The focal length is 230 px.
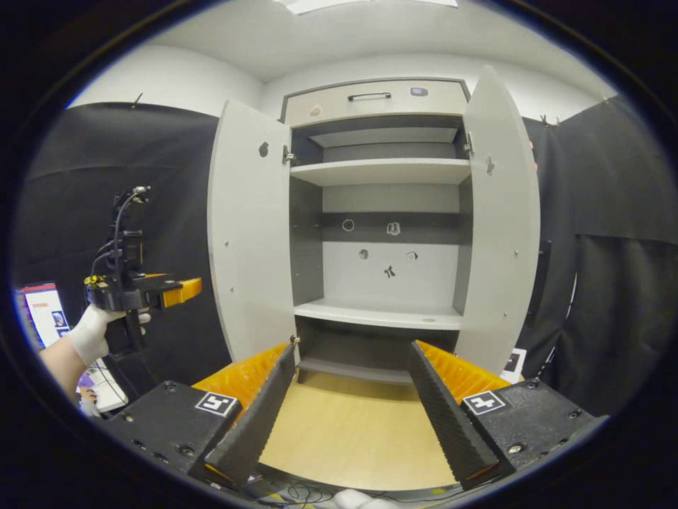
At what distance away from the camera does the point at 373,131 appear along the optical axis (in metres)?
0.570

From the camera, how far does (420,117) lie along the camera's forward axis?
43.9 cm

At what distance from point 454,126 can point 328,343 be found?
0.895 meters

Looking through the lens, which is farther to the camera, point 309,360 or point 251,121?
point 309,360

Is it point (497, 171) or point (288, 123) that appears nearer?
point (497, 171)

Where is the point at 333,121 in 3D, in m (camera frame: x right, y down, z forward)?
(-0.017, -0.398, 0.503)

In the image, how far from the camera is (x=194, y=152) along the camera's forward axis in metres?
0.885

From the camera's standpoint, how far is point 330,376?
724 mm

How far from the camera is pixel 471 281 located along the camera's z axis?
1.422 ft

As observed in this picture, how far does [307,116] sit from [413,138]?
0.335 meters

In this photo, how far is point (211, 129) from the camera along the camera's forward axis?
35.13 inches

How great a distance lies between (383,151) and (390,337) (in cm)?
76.0

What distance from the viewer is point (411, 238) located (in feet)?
2.370

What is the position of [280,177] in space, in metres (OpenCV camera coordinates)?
(-0.152, -0.226, 0.543)

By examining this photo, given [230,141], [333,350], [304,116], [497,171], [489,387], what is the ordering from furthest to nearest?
[333,350] > [304,116] > [230,141] > [497,171] > [489,387]

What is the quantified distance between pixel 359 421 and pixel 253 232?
0.656m

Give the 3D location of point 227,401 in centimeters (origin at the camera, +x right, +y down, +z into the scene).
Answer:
(-4.5, 6.6, 6.3)

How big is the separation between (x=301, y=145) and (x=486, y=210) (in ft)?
1.804

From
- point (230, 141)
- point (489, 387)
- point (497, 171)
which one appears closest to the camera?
point (489, 387)

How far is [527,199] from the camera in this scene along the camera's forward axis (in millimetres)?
182

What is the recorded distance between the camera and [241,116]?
0.379 metres

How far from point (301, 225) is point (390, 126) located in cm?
42.3

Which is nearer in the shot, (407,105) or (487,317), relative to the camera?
(487,317)
